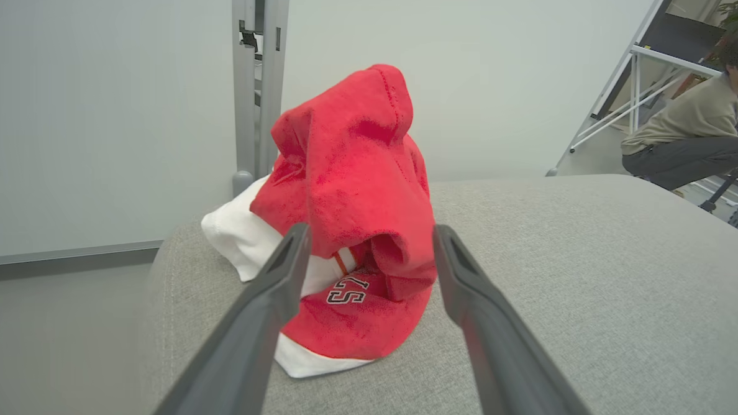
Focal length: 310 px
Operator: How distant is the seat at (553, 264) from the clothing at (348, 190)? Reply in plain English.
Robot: I'd say 30.0cm.
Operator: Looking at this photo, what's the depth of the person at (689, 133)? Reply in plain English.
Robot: The depth is 145.8cm.
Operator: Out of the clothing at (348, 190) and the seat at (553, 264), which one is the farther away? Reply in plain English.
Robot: My answer is the seat.
